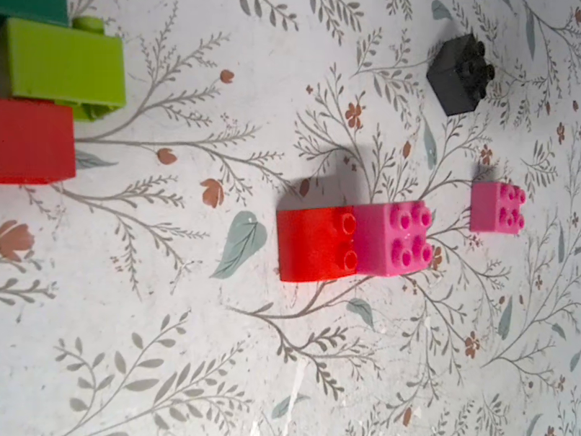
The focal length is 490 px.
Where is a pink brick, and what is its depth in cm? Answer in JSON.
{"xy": [391, 225], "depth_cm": 22.1}
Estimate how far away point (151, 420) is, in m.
0.191
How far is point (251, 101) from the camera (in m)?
0.216
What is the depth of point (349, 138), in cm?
25.7
